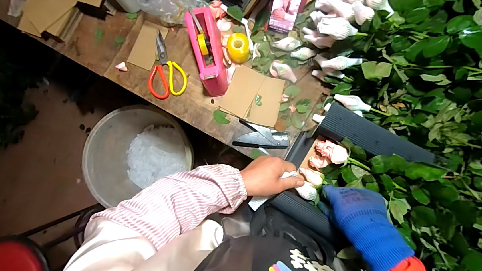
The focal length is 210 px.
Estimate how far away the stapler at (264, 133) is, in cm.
58.5
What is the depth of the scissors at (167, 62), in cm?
62.4
